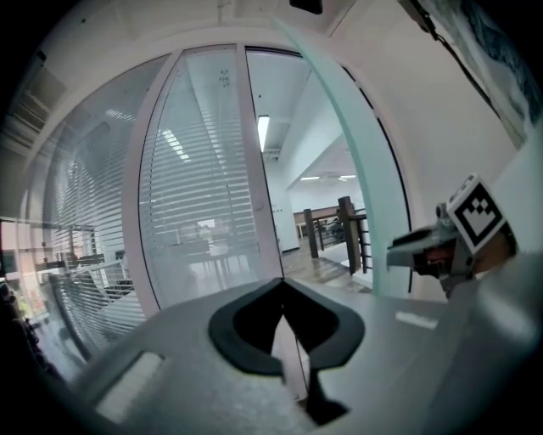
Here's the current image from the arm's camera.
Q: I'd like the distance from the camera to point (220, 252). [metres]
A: 0.334
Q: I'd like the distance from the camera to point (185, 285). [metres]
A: 0.297
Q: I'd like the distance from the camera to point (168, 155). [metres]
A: 0.313
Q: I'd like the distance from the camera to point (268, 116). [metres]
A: 1.846
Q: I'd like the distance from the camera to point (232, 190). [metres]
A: 0.357
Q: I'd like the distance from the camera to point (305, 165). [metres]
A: 2.546
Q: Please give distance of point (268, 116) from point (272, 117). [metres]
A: 0.858
